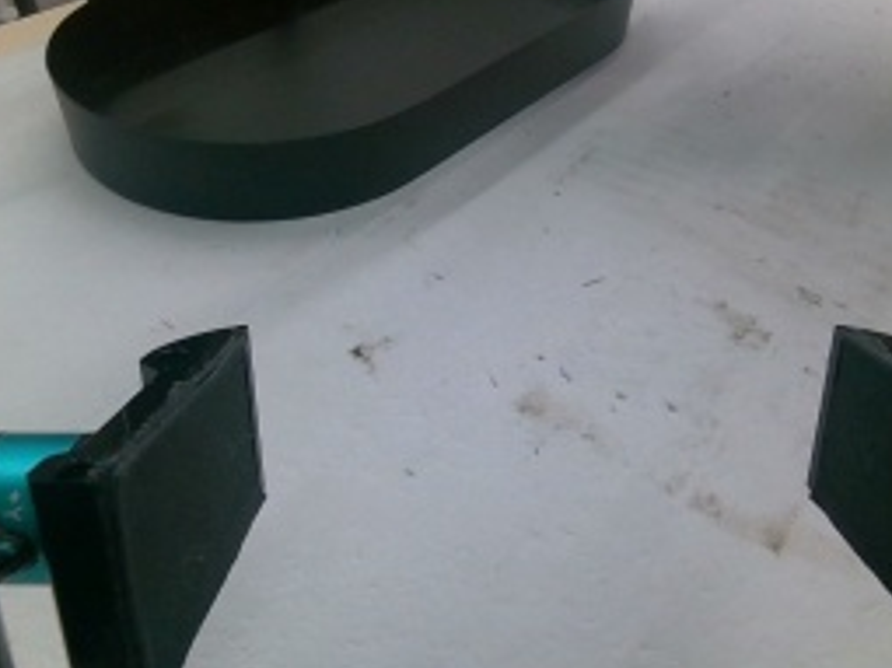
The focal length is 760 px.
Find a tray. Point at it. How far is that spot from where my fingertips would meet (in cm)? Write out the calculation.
Where the fingertips would meet: pixel (538, 406), depth ≈ 11.2 cm
Tray: pixel (281, 75), depth ≈ 33.2 cm
Ahead = object depth − fingertip depth = 33.2 − 11.2 = 22.0 cm
Right of the fingertips ≈ -9.1 cm
Down from the fingertips ≈ -13.2 cm
Total distance = √(ahead² + right² + down²) = √(22.0² + (-9.1)² + (-13.2)²) = 27.2 cm
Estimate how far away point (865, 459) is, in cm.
9.5
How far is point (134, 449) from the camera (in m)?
0.073
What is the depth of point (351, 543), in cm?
17.1
